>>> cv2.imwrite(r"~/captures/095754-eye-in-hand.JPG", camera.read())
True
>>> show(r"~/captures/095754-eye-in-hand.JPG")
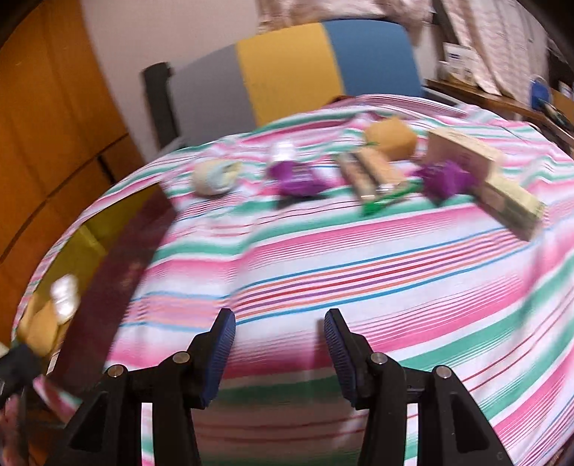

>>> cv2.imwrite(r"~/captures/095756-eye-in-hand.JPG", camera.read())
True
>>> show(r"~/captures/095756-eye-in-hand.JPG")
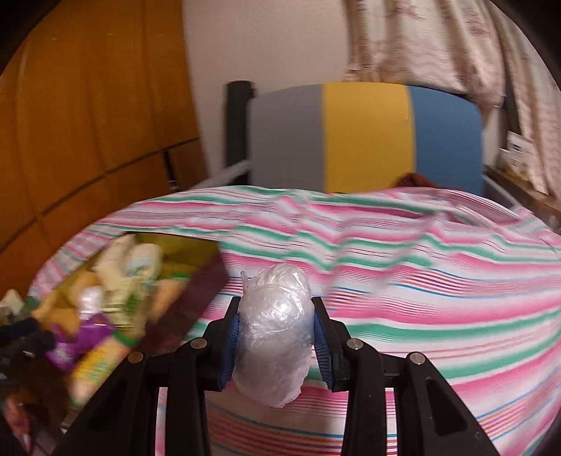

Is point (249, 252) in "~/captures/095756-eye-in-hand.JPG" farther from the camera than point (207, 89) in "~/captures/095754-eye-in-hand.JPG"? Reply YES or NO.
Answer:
NO
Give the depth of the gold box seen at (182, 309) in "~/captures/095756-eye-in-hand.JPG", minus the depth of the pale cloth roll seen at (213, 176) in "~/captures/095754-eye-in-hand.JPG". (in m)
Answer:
-0.079 m
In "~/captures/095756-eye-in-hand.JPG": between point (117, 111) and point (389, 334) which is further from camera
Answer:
point (117, 111)
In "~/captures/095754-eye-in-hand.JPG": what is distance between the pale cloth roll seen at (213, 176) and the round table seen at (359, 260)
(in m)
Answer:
0.194 m
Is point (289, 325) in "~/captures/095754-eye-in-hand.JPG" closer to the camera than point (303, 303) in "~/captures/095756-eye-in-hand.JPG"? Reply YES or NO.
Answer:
NO
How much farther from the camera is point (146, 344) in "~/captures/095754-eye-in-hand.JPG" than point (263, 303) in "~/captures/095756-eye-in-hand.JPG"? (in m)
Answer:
0.042 m
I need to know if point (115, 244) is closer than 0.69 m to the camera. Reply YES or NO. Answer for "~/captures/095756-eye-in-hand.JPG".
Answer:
YES
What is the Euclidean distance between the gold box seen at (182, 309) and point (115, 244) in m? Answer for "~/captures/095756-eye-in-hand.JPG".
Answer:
0.234 m
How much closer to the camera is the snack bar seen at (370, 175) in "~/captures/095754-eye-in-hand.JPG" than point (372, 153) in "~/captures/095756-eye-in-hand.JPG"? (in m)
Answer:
0.529 m
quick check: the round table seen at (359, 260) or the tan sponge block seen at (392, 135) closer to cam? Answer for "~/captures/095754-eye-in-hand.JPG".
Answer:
the round table
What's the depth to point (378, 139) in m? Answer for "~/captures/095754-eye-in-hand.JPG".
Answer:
0.259 m
